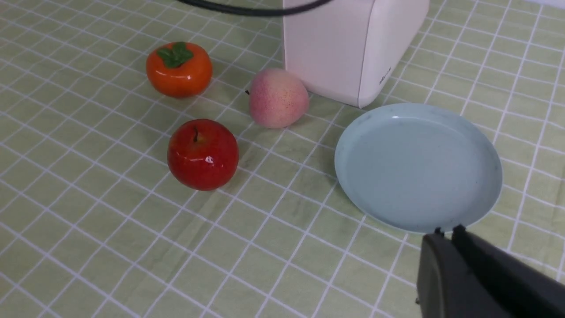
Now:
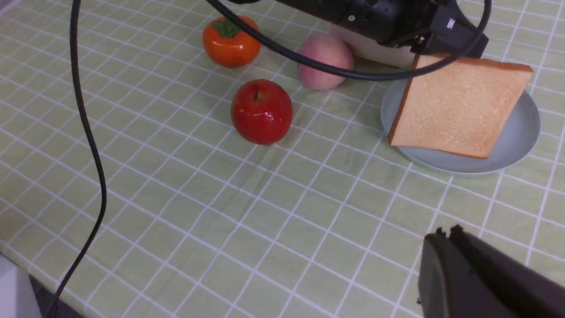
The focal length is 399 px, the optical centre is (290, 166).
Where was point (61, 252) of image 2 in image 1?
out of view
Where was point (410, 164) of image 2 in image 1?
[364, 217]
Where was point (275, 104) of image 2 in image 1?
[217, 148]
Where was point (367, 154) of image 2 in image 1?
[318, 204]
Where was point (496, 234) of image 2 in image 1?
hidden
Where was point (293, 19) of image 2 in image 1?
[249, 47]
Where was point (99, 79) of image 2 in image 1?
[32, 105]
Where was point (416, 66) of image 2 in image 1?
moved
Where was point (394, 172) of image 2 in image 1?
[346, 227]
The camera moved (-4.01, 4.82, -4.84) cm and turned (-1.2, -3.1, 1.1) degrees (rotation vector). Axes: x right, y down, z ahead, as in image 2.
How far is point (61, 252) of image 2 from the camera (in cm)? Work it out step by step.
Same point in image 1: out of view, so can't triangulate
Depth ≈ 48.4 cm
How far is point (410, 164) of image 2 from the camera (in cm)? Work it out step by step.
Same point in image 1: (364, 217)
Lens distortion: small
Without the rotation = (364, 217) rotated by (1.2, 3.1, -1.1) degrees = (387, 207)
Parallax in y = 207 - 164 = 43 px
Pixels from centre = 207 - 166 = 41 px
Depth = (focal length * move down - pixels from centre * move ahead) / parallax = (399 * 4.82 - 41 * (-4.84)) / 43 = (1923.18 - (-198.44)) / 43 = 2121.62 / 43 = 49.3 cm
